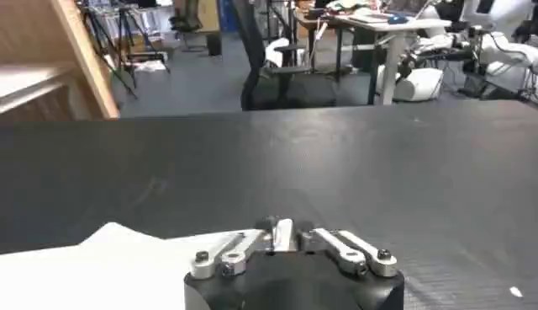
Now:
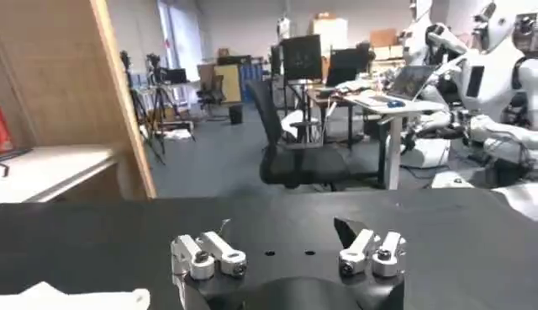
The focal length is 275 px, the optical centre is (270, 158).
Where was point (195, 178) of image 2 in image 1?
[172, 112]
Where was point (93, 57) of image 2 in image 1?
out of view
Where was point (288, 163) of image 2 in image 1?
[272, 90]
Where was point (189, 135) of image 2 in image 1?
[163, 66]
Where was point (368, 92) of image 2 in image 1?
[363, 10]
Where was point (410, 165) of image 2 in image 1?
[400, 98]
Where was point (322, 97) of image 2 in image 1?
[311, 18]
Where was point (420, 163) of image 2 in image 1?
[410, 95]
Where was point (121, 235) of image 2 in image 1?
[42, 161]
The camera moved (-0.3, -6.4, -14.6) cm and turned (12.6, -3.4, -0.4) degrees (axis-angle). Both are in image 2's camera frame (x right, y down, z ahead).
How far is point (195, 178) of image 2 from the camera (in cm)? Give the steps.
Same point in image 1: (172, 112)
Lens distortion: small
With the camera's turn undone = (172, 112) rotated by (-12.6, 3.4, 0.4) degrees = (191, 173)
Shift in y = 173 - 178 = -5 px, too small to triangulate
Depth ≈ 307.1 cm
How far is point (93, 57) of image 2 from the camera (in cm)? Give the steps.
Same point in image 1: out of view, so can't triangulate
Depth ≈ 133.3 cm
